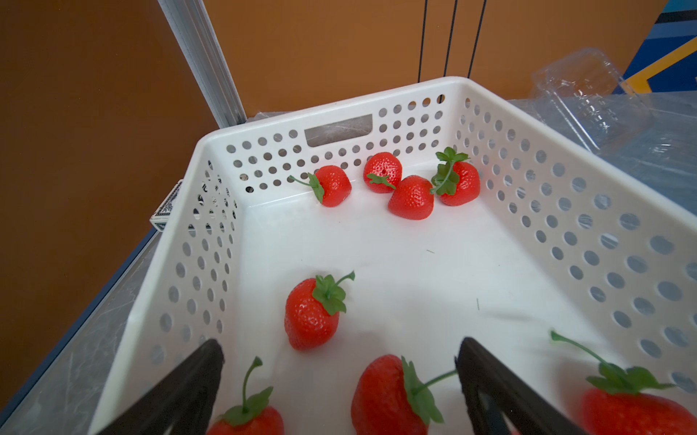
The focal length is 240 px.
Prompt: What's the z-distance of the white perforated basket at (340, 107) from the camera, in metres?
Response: The camera is separated from the white perforated basket at (340, 107) by 0.234 m.

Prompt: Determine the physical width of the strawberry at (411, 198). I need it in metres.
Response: The width across the strawberry at (411, 198) works out to 0.038 m.

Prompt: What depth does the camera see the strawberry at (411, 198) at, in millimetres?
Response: The distance between the lens and the strawberry at (411, 198) is 226 mm.

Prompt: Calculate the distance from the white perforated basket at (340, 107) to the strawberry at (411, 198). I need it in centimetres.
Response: The distance separating the white perforated basket at (340, 107) and the strawberry at (411, 198) is roughly 10.5 cm.

